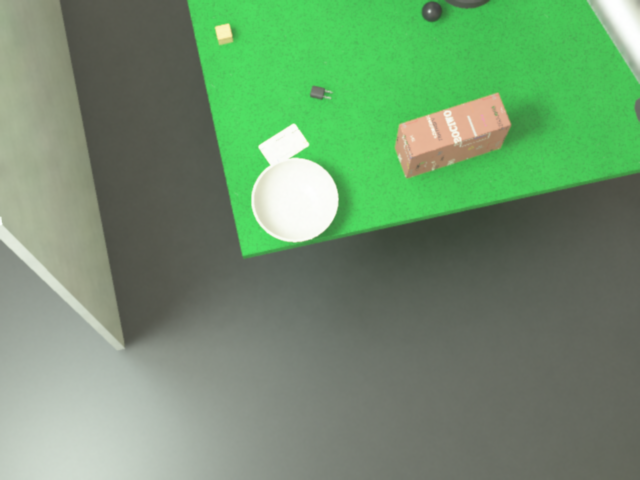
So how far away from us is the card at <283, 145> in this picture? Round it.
About 2.4 m.
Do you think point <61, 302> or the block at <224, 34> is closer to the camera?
The block at <224, 34>.
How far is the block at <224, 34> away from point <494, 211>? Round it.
About 0.9 m.
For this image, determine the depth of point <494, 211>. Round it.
About 3.1 m.
